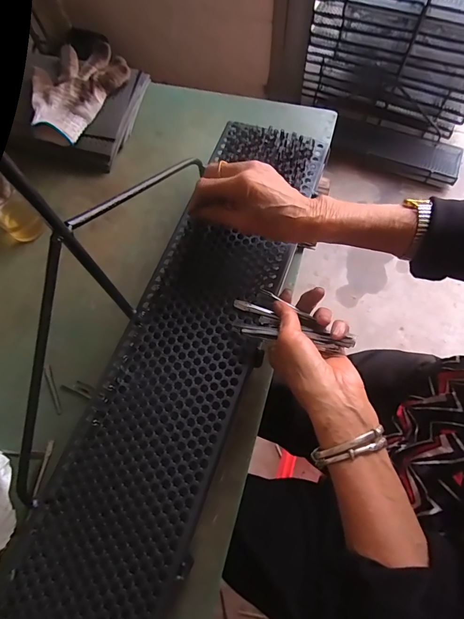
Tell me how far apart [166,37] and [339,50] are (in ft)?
2.088

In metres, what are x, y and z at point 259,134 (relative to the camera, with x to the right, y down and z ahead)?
(0.037, -0.233, 0.473)

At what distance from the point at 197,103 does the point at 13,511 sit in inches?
25.23

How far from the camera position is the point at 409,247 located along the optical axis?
370mm

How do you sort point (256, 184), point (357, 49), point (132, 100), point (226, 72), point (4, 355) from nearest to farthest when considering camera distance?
point (256, 184) < point (4, 355) < point (132, 100) < point (357, 49) < point (226, 72)

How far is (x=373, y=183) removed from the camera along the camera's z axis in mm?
1321

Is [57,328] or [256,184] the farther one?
[57,328]

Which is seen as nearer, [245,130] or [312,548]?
[312,548]

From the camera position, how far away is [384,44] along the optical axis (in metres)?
1.134

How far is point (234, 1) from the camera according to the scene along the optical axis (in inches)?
46.33

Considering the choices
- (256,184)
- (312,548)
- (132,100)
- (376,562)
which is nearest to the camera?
(376,562)

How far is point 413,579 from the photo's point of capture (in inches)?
9.35

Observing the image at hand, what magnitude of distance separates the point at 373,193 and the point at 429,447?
1186 millimetres

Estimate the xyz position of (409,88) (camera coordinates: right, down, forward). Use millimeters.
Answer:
(604, -755, 1212)

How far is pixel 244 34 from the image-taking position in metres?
1.262

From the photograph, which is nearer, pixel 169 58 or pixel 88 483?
pixel 88 483

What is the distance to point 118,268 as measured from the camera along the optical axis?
0.506m

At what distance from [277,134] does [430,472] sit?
0.426 m

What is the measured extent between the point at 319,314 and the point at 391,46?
122.2 cm

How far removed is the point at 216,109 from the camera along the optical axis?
61.7 centimetres

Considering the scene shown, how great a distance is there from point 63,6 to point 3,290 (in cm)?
139.4

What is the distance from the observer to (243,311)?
1.285ft

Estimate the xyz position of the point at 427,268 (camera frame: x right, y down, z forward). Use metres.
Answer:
(0.210, -0.044, 0.383)
